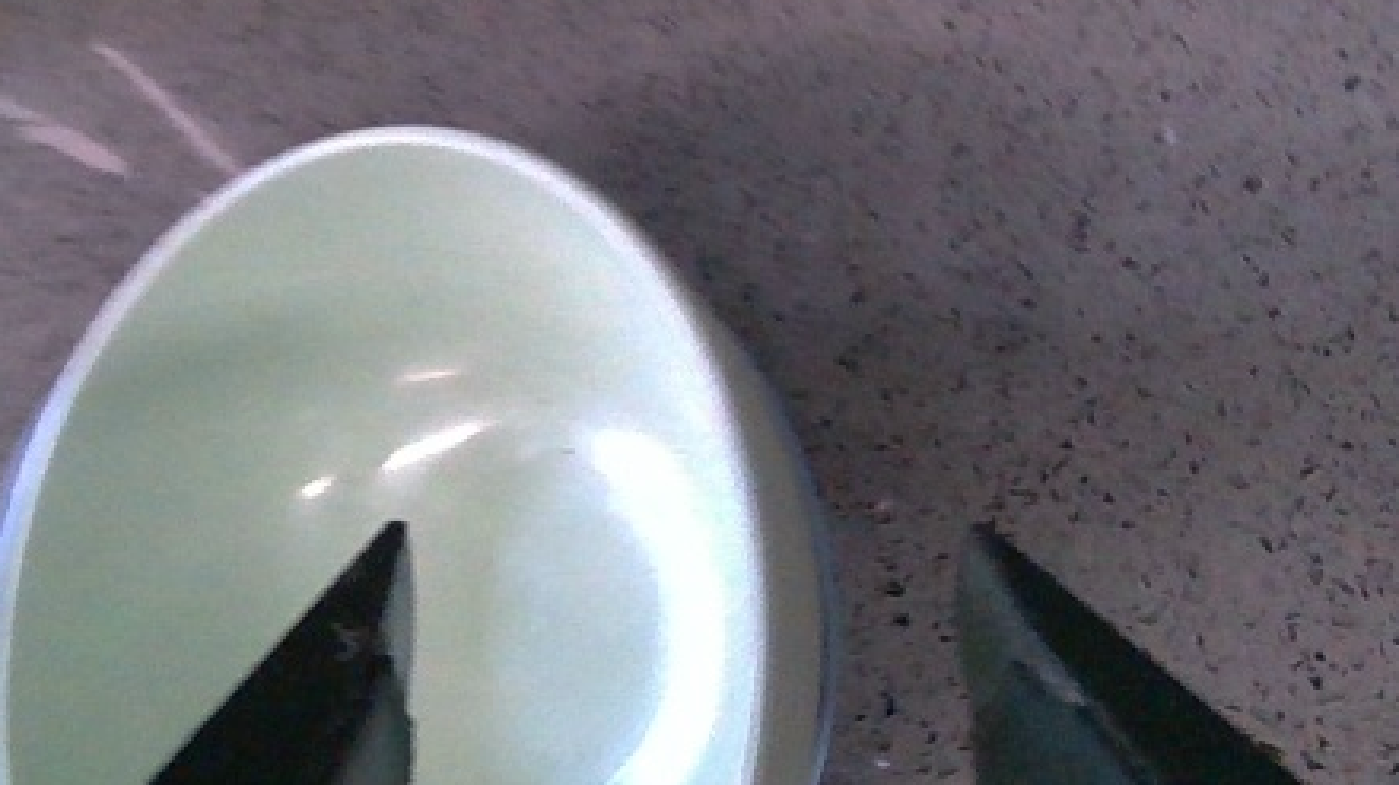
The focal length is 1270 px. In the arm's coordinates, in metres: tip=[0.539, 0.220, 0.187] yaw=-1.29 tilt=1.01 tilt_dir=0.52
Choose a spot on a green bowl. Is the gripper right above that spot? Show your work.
Green bowl: pixel (411, 328)
Spot straight below the gripper: (871, 724)
Offset right in the picture ≈ -0.074 m
Offset up in the picture ≈ 0.068 m
Picture right, in the arm's axes = (cos(yaw), sin(yaw)) = (cos(-1.29), sin(-1.29)) = (0.277, -0.961)
Picture up, in the arm's axes = (-sin(yaw), cos(yaw)) = (0.961, 0.277)
Move = offset right × picture right + offset up × picture up = -0.074 × (0.277, -0.961) + 0.068 × (0.961, 0.277) = (0.045, 0.090) m
Goal = tip + move = (0.539, 0.220) + (0.045, 0.090) = (0.584, 0.310) m
Distance to move = √(0.045² + 0.090²) = 0.101 m
Lined up (within 0.02 m)? 0.101 ≥ 0.02, so no
